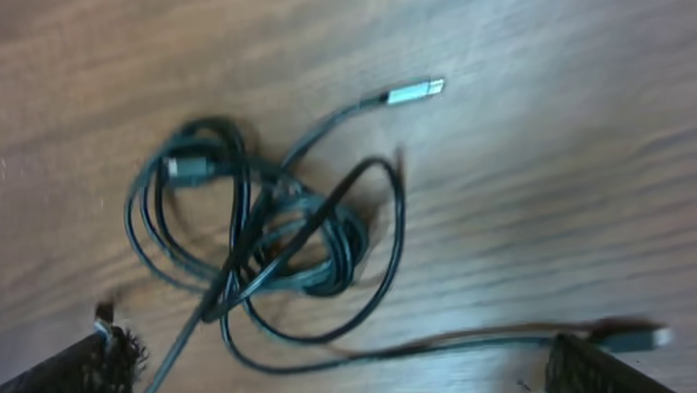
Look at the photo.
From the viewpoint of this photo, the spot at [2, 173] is 34 cm away.
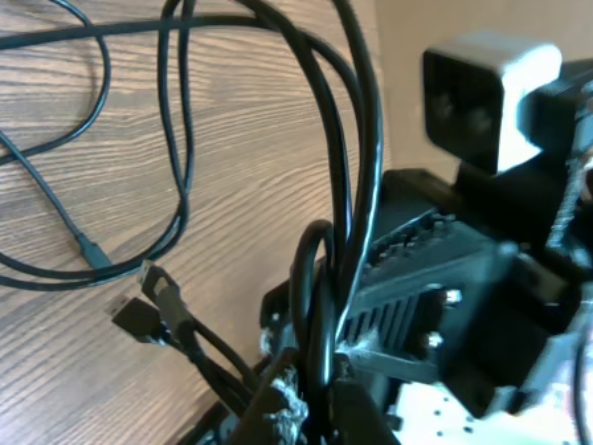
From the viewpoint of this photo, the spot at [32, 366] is 30 cm away.
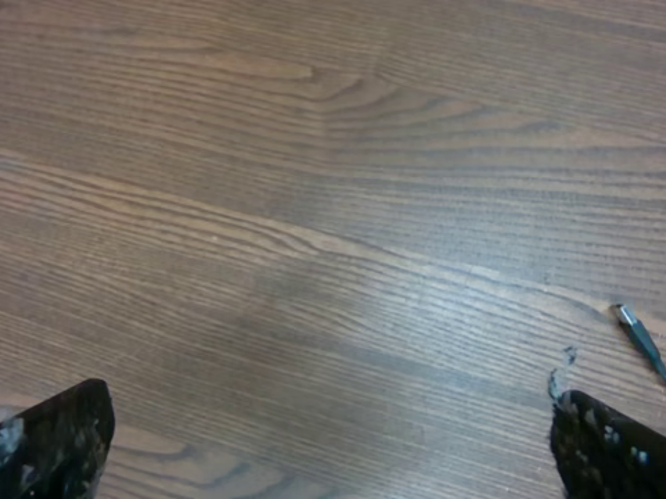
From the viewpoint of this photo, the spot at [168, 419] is 31 cm away.
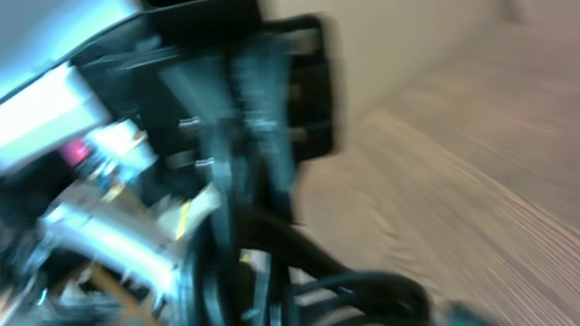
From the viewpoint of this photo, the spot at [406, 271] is 51 cm away.
